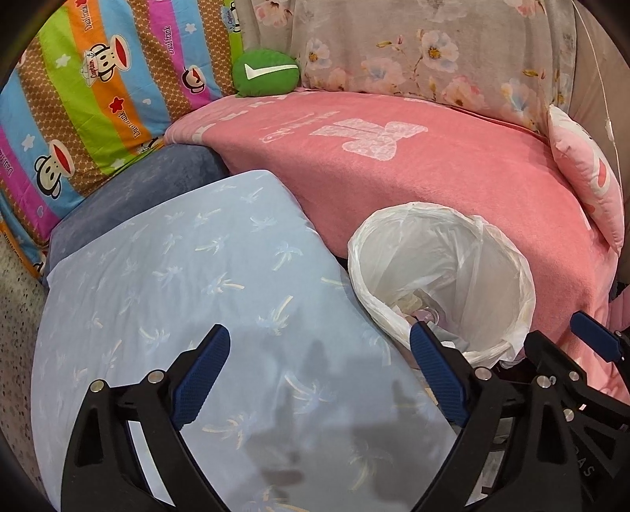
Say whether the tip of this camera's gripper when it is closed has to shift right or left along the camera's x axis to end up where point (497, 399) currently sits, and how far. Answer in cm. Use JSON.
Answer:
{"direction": "right", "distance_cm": 5.7}

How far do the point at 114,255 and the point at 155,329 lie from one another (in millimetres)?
245

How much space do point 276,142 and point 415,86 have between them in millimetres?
689

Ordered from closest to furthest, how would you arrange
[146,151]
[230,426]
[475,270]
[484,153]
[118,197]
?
[230,426], [475,270], [484,153], [118,197], [146,151]

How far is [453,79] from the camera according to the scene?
24.21 inches

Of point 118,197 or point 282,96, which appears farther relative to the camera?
point 282,96

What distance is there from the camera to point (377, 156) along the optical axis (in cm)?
41.3

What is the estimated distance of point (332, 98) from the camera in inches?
31.68

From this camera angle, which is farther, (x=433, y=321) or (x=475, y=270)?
(x=433, y=321)

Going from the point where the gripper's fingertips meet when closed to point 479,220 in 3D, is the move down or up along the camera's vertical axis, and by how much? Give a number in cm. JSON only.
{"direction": "up", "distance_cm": 9.0}

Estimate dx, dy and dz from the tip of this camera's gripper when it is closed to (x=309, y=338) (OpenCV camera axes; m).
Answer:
(-0.011, 0.048, 0.107)

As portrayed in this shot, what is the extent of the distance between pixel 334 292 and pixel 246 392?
0.479 feet

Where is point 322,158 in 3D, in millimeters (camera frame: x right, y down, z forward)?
(4, -192, 441)

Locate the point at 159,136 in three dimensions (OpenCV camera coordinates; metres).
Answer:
(-0.736, -0.554, 0.823)

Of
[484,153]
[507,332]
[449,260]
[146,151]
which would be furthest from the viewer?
[146,151]

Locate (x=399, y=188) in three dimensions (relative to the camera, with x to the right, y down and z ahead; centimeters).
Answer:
(13.0, -11.4, 37.4)

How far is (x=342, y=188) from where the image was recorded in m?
0.45

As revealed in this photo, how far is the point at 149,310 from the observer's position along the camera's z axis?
0.876ft

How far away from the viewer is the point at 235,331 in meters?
0.25

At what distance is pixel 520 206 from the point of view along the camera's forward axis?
0.30 meters

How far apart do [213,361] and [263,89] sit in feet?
4.18

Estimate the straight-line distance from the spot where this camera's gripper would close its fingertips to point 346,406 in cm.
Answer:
11.7

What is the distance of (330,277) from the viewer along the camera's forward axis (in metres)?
0.29

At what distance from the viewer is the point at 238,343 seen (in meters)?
0.24

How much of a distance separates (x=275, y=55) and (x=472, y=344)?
4.661 feet

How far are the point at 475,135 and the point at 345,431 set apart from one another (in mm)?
718

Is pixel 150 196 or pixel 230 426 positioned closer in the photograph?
pixel 230 426
